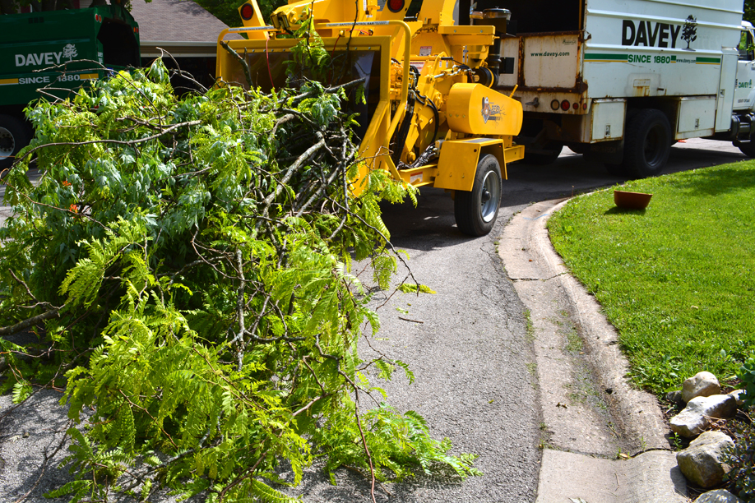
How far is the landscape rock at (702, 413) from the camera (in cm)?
352.3
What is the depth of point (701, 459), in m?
3.109
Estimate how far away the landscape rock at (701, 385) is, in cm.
374.8
